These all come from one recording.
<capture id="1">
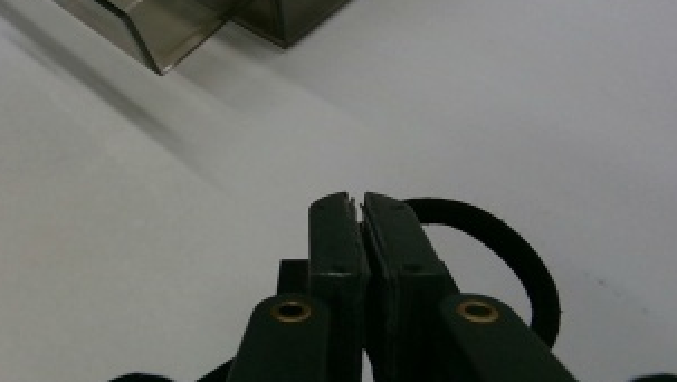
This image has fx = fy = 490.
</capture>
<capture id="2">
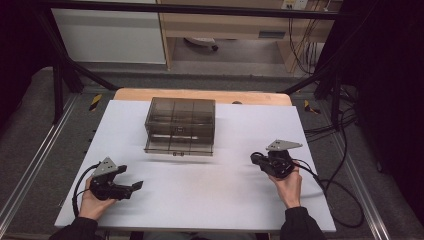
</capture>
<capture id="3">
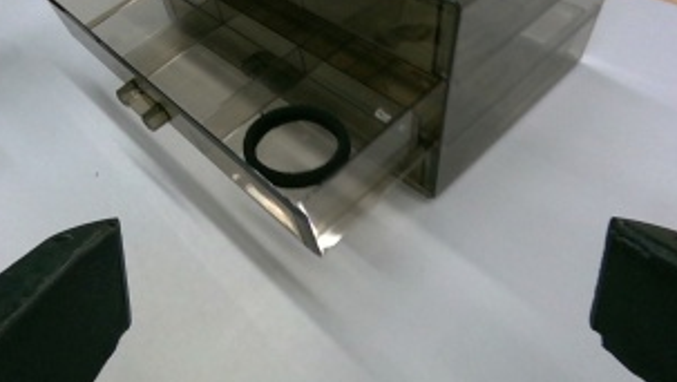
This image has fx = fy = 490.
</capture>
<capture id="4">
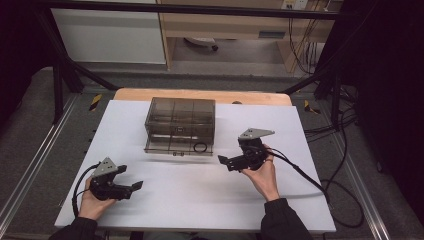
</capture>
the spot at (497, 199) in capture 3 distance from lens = 235 millimetres
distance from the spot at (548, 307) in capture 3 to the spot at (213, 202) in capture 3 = 163 millimetres
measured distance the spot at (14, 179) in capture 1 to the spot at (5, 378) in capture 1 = 93 millimetres
